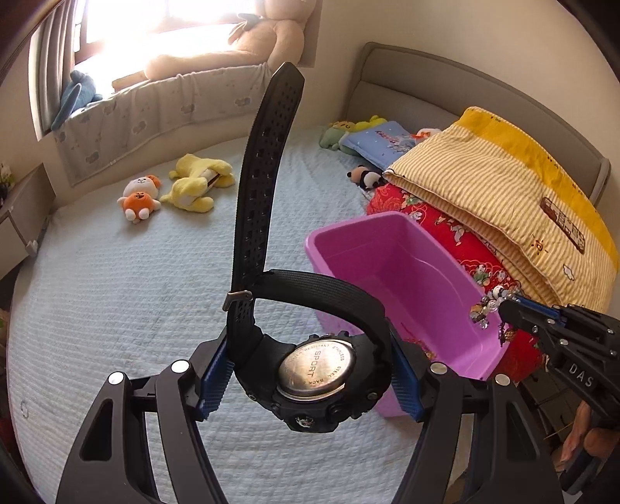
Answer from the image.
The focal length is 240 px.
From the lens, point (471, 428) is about 33 centimeters away.
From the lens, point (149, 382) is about 7 centimeters away.
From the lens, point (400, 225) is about 49 centimeters away.
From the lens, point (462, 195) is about 41 centimeters away.
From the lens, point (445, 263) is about 42 centimeters away.
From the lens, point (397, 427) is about 35 centimeters away.
